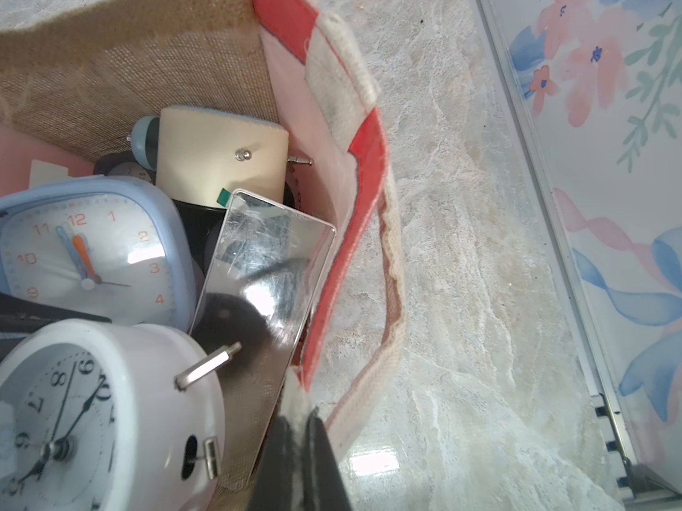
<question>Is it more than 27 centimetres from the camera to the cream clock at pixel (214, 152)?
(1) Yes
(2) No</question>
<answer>(2) No</answer>
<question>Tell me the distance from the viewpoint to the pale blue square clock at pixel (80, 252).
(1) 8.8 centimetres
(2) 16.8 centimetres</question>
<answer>(2) 16.8 centimetres</answer>
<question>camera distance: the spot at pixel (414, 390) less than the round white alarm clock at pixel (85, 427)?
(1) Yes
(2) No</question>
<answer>(2) No</answer>
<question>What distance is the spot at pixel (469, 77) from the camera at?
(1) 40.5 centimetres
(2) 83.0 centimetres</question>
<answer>(1) 40.5 centimetres</answer>
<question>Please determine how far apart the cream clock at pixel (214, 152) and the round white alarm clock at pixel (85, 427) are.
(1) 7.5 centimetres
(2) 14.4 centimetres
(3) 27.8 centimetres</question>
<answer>(2) 14.4 centimetres</answer>
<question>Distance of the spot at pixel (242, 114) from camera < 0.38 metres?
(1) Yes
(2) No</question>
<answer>(1) Yes</answer>
